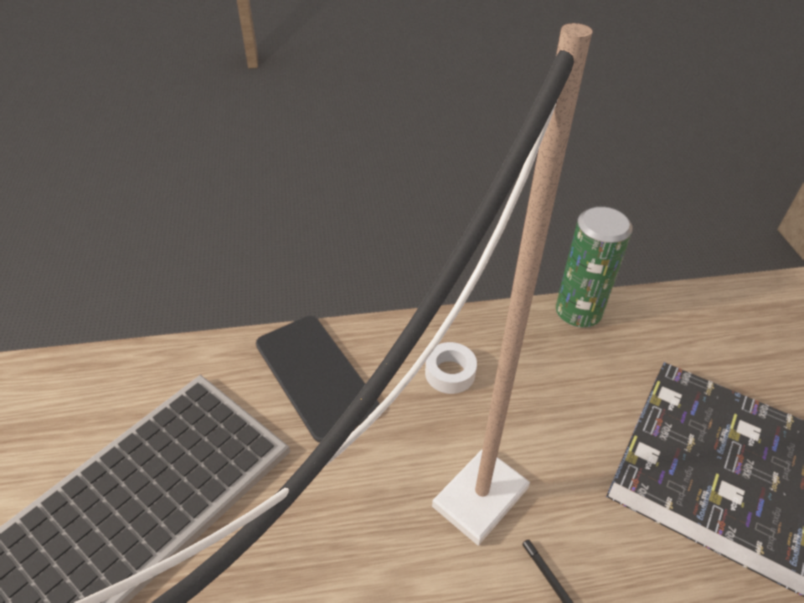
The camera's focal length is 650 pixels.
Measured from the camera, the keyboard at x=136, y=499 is 22 inches away.
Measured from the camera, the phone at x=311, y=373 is 26 inches away.
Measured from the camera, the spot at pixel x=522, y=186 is 12 inches away.
